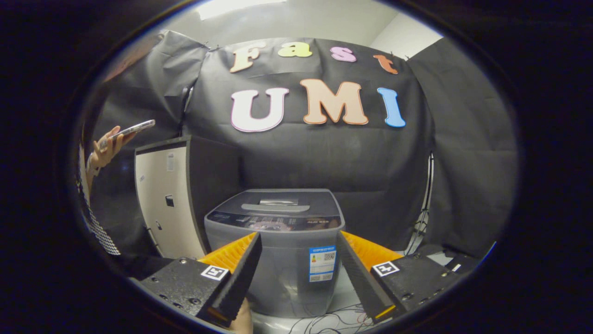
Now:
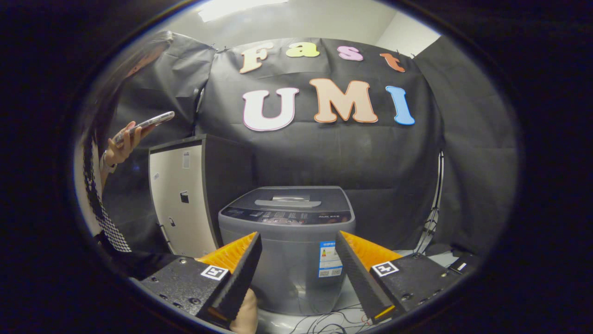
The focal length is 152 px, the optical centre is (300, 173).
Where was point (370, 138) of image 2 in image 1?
[360, 140]
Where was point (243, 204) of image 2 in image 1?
[229, 208]
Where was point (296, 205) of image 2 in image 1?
[284, 210]
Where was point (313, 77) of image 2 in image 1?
[304, 78]
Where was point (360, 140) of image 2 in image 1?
[349, 142]
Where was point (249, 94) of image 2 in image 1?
[237, 94]
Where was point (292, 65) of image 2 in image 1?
[283, 65]
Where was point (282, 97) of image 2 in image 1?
[271, 97]
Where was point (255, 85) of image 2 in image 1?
[245, 85]
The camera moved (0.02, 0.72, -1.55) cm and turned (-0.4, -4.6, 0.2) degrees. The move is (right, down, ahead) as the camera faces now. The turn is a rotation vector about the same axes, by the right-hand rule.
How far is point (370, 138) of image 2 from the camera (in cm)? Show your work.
Match in image 1: (360, 140)
Lens distortion: too large to triangulate
Estimated depth: about 67.4 cm
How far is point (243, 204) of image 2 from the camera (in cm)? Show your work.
Match in image 1: (229, 208)
Lens distortion: too large to triangulate
Estimated depth: about 45.9 cm
